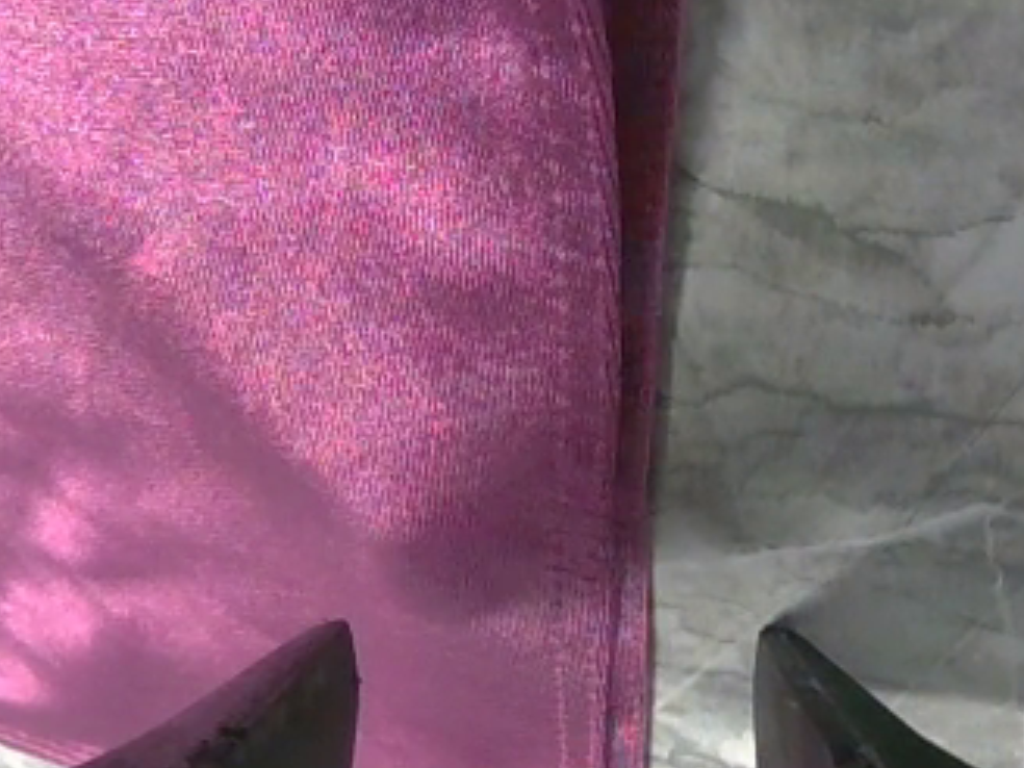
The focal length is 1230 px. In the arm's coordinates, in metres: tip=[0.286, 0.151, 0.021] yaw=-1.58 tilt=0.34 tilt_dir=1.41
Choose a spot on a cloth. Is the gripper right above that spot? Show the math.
Cloth: at (120, 179)
Where the gripper would land: (567, 619)
Error right in the picture ≈ -0.047 m
Error up in the picture ≈ 0.054 m
Picture right, in the arm's axes = (cos(yaw), sin(yaw)) = (cos(-1.58), sin(-1.58)) = (-0.009, -1.000)
Picture up, in the arm's axes = (-sin(yaw), cos(yaw)) = (1.000, -0.009)
Move = error right · picture right + error up · picture up = -0.047 · (-0.009, -1.000) + 0.054 · (1.000, -0.009) = (0.054, 0.047) m
Target = tip + move = (0.286, 0.151) + (0.054, 0.047) = (0.340, 0.198) m
Distance to move = √(0.054² + 0.047²) = 0.072 m
Lined up (within 0.02 m)? 0.072 ≥ 0.02, so no
